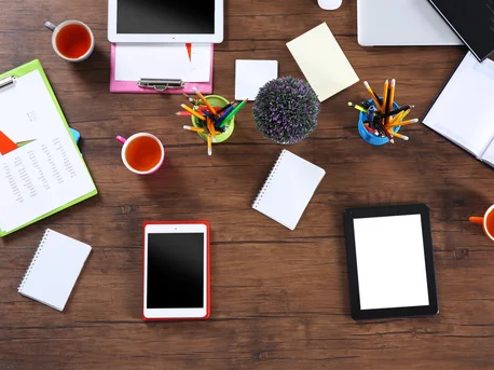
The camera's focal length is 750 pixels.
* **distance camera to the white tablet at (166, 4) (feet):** 5
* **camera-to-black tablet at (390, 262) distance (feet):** 5
